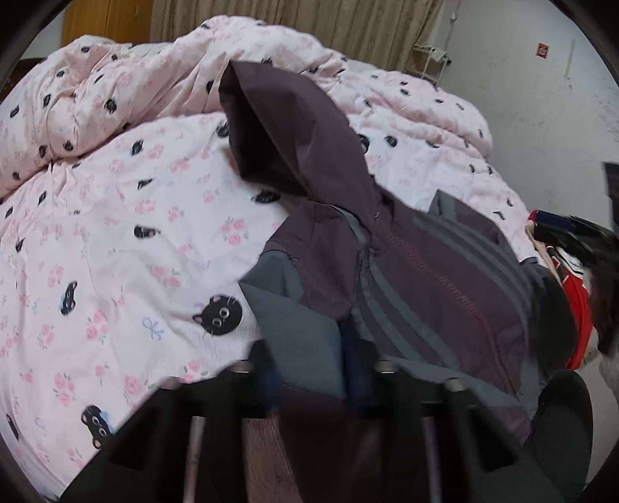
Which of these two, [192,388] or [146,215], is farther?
[146,215]

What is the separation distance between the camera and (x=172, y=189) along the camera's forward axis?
9.39 inches

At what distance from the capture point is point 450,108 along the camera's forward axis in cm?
48.4

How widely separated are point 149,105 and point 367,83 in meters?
0.492

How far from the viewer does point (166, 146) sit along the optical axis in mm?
284

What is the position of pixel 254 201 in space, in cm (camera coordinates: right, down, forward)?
(-5.8, -6.3, 23.8)

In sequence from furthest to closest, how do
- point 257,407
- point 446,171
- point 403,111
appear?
1. point 403,111
2. point 446,171
3. point 257,407

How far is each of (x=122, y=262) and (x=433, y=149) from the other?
0.540m

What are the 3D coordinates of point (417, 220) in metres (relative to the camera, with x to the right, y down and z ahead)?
(0.105, -0.040, 0.215)

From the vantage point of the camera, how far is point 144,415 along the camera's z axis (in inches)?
1.99

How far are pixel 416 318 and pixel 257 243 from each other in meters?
0.145

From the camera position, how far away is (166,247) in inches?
7.19

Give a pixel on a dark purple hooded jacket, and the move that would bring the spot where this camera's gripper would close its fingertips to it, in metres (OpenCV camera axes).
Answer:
(433, 271), offset (0.102, -0.026, 0.047)

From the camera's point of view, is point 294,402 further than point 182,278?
No

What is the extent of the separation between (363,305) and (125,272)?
19.1cm

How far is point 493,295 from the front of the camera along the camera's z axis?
0.165 meters

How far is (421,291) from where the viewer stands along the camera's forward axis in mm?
169

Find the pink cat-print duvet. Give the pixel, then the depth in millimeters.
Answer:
[127,216], 197 millimeters

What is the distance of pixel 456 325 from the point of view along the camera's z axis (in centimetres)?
15.9
